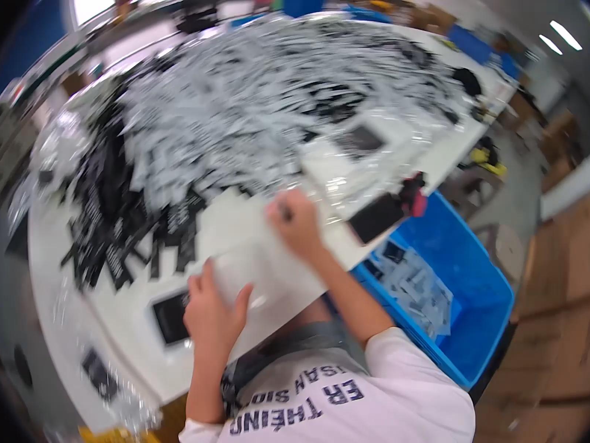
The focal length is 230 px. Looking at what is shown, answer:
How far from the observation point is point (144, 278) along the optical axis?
36.8 cm

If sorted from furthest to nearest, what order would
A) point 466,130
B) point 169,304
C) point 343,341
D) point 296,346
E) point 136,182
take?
point 466,130, point 343,341, point 296,346, point 136,182, point 169,304

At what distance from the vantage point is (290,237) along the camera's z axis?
0.992 feet

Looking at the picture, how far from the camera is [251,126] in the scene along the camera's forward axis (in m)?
0.425

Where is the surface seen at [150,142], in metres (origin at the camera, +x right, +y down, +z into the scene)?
(-0.293, -0.156, 0.367)

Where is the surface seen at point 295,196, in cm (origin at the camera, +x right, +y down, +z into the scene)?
(0.1, -3.4, 30.9)

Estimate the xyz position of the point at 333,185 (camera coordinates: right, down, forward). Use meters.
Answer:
(0.068, -0.065, 0.400)

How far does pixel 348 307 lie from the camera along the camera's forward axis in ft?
1.062

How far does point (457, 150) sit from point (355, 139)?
497 mm

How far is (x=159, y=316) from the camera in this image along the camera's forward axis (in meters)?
0.310

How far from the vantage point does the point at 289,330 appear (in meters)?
0.502

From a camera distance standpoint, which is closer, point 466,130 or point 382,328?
point 382,328

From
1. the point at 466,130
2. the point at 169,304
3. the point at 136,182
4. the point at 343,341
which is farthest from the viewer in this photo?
the point at 466,130

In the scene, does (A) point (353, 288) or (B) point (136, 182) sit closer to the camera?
(A) point (353, 288)

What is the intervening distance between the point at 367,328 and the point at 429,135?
0.473m

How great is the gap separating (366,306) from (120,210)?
20.19 inches

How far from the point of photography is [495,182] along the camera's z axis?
102.7 cm

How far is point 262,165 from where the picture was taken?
431 millimetres

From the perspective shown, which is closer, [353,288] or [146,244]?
[353,288]

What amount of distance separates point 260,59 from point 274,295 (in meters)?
0.521

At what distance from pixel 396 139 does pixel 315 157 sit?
183 millimetres

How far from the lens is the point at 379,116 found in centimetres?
45.5

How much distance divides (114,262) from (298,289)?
1.268 feet
